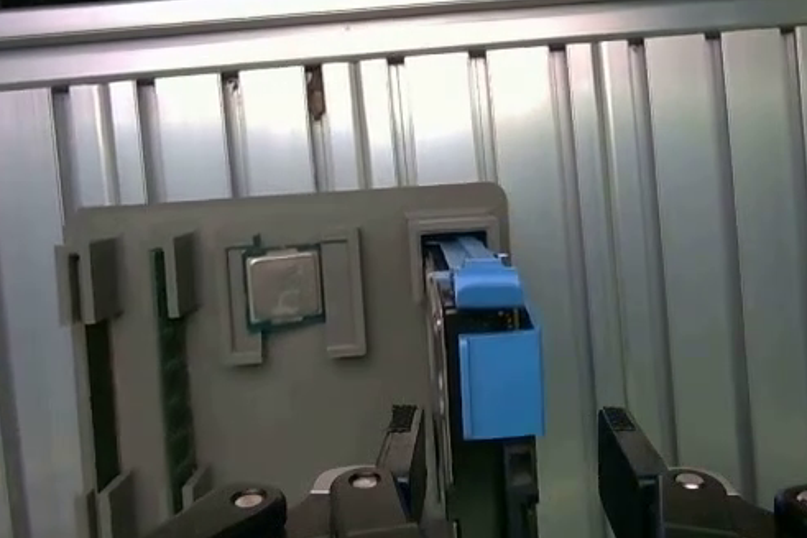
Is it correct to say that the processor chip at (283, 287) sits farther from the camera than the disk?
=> yes
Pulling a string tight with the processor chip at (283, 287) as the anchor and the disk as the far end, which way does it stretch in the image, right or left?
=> right
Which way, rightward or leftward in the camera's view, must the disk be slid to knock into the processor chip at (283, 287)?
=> leftward
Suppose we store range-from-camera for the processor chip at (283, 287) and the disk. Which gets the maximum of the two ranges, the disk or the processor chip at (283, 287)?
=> the processor chip
